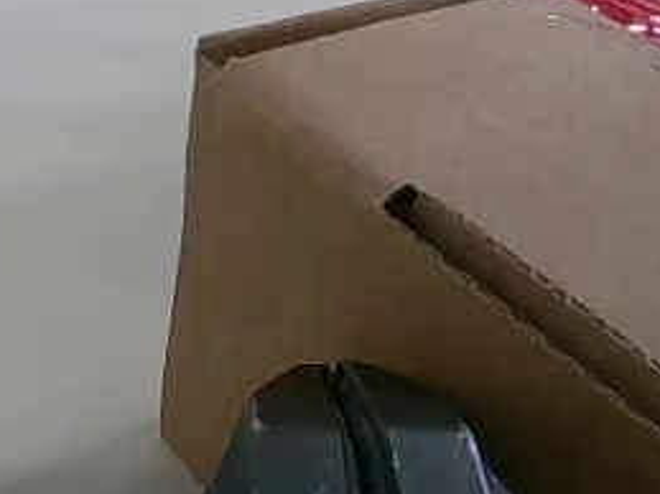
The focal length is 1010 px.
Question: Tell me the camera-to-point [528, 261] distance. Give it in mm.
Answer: 91

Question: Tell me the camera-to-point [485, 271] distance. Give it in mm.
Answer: 92

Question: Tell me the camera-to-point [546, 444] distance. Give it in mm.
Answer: 86

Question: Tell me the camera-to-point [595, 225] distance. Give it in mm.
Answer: 97

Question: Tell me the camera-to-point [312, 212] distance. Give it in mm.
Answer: 101

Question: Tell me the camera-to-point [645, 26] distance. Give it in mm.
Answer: 140

